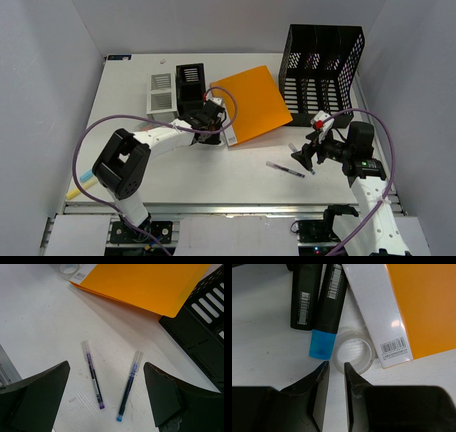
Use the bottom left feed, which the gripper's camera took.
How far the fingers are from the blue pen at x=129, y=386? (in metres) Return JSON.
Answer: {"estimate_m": 0.135}
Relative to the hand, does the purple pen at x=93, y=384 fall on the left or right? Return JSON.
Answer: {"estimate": "left"}
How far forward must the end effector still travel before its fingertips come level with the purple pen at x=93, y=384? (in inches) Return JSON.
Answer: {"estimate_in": 1.4}
